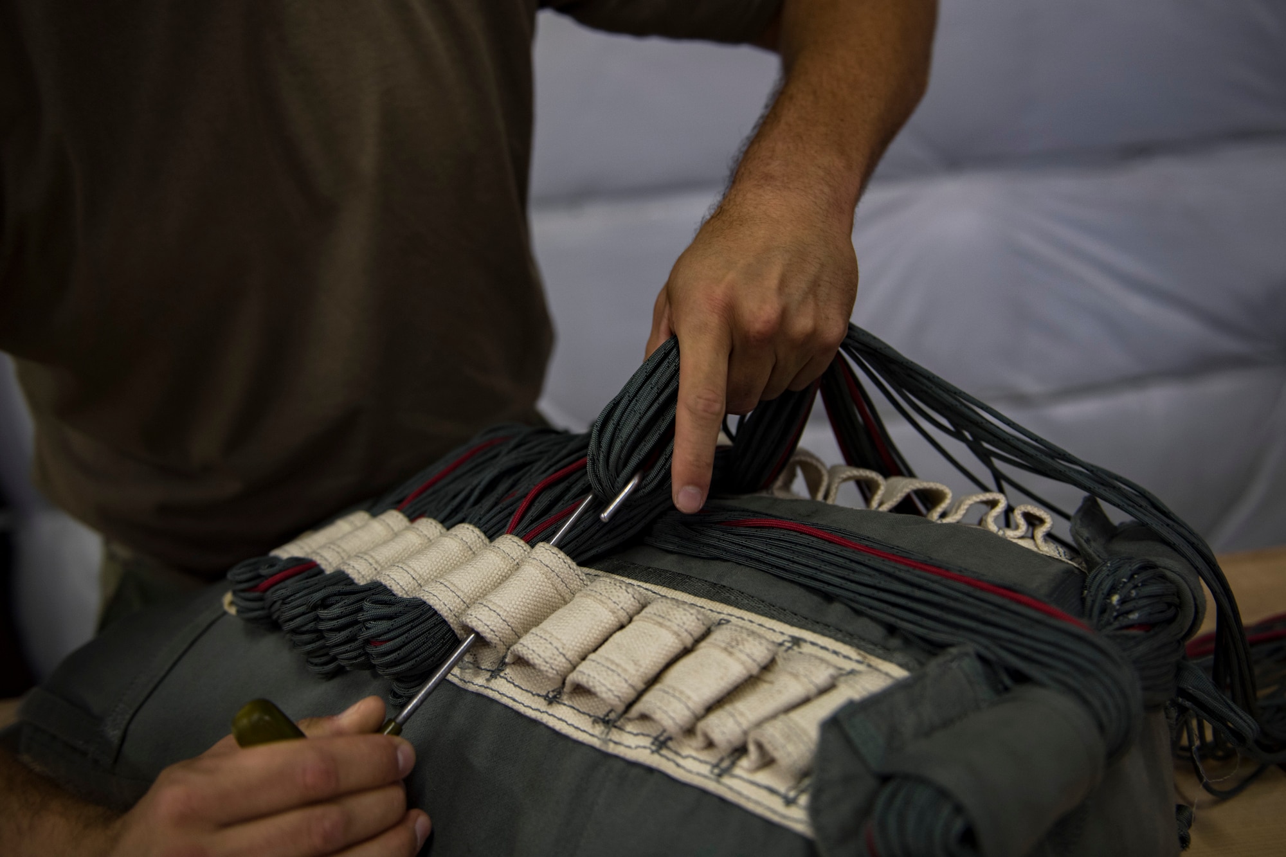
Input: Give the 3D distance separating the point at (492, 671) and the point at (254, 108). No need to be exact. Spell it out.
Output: eighteen inches
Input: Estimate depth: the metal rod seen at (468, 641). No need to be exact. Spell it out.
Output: nineteen inches
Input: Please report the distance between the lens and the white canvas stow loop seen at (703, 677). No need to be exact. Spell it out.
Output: seventeen inches
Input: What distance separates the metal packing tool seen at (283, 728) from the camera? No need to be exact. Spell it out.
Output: seventeen inches
